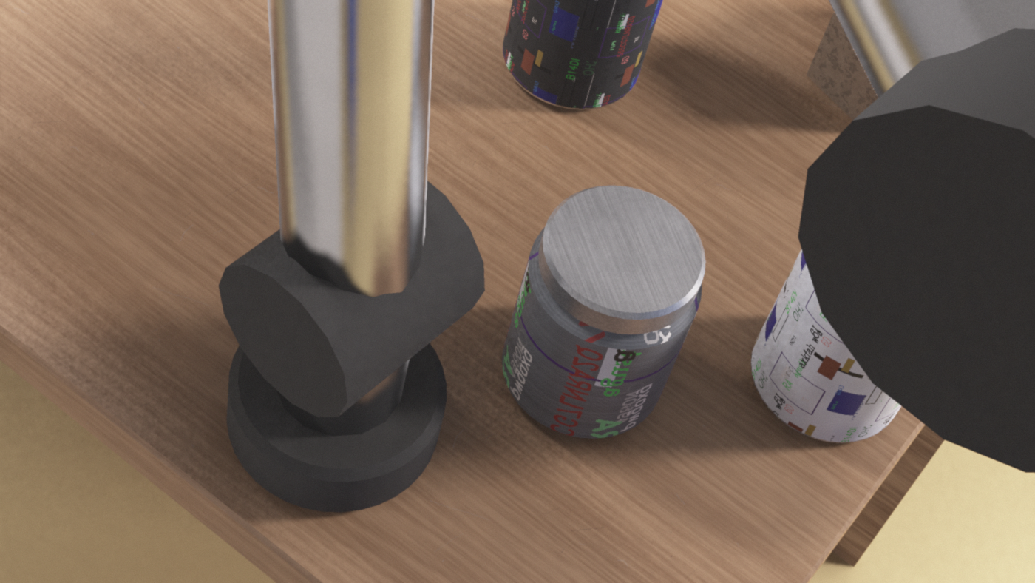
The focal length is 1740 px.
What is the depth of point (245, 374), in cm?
74.4
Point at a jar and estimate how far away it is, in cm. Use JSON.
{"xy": [602, 311], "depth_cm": 71.6}
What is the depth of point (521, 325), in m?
0.762
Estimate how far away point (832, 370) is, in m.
0.769
